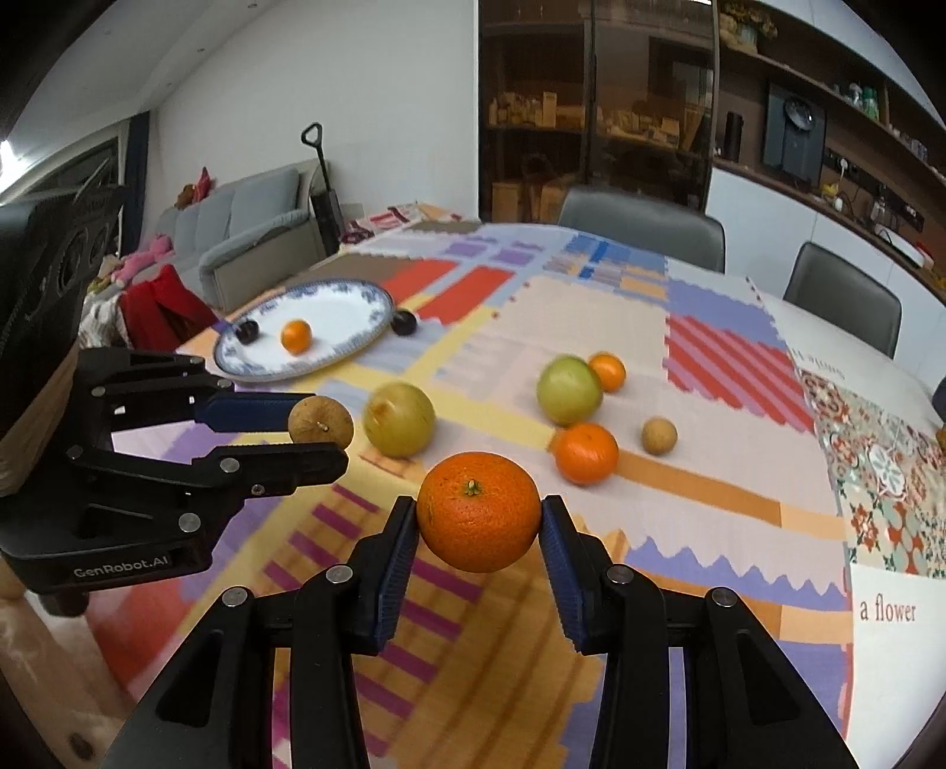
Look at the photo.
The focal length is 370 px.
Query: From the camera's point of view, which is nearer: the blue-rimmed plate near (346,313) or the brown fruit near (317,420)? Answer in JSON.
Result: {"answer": "brown fruit"}
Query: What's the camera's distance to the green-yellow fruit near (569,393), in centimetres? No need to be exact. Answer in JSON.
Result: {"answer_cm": 24}
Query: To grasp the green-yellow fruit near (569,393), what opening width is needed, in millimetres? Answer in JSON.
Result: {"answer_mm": 46}
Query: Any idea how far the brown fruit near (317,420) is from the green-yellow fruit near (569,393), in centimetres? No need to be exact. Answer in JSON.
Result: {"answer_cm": 17}
